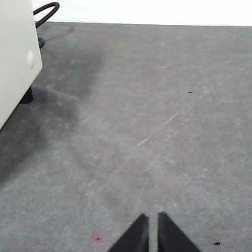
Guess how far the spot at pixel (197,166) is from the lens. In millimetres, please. 319 mm
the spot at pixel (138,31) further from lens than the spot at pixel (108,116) yes
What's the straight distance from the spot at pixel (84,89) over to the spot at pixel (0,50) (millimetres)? 152 mm
